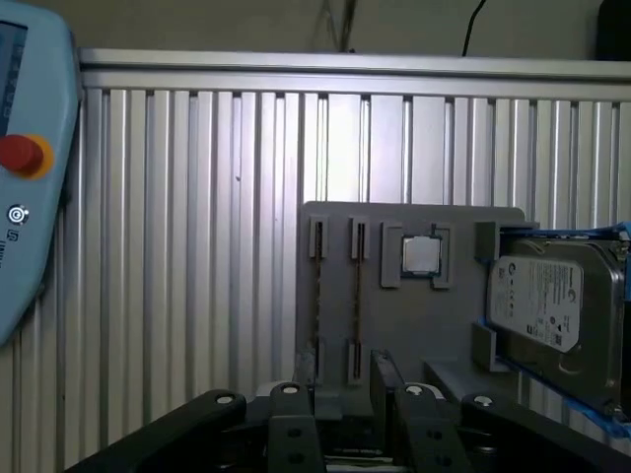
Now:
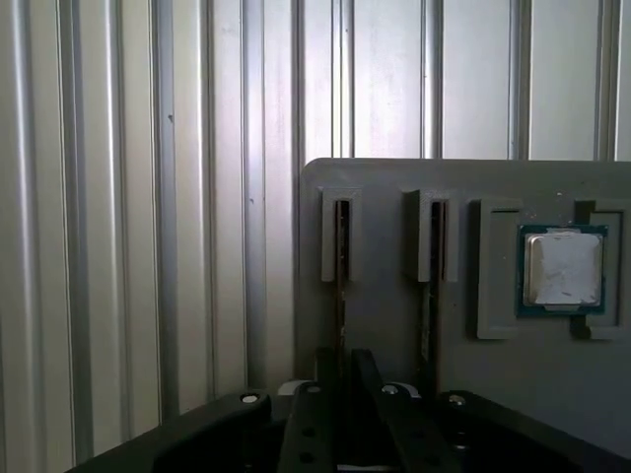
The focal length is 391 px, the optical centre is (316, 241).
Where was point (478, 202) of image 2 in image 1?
[382, 223]
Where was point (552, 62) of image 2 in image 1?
[423, 156]
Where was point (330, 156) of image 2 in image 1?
[315, 199]
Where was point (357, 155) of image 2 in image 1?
[328, 199]
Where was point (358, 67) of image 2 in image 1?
[329, 157]
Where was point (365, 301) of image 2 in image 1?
[330, 268]
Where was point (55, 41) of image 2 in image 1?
[184, 141]
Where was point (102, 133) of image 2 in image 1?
[205, 185]
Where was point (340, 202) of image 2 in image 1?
[318, 223]
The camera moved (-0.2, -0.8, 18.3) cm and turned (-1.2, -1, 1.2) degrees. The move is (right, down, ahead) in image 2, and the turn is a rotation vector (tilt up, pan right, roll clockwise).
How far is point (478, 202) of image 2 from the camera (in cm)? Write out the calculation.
Same point in image 1: (382, 223)
Lens distortion: small
Corrected for the turn = (382, 223) rotated by (1.2, 1, -1.2) degrees = (389, 213)
Disparity in x = 389 - 478 = -89 px
Pixels from centre = 389 - 316 = 73 px
Depth = (focal length × move right - pixels from centre × move ahead) / disparity = (391 × (-0.2) - 73 × 18.3) / (-89) = (-78.2 - 1335.9) / (-89) = -1414.1 / (-89) = 15.9 cm
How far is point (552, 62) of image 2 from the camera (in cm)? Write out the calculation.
Same point in image 1: (423, 156)
Lens distortion: small
Corrected for the turn = (423, 156) rotated by (1.2, 1, -1.2) degrees = (429, 145)
Disparity in x = 429 - 552 = -123 px
Pixels from centre = 429 - 316 = 113 px
Depth = (focal length × move right - pixels from centre × move ahead) / disparity = (391 × (-0.2) - 113 × 18.3) / (-123) = (-78.2 - 2067.9) / (-123) = -2146.1 / (-123) = 17.4 cm
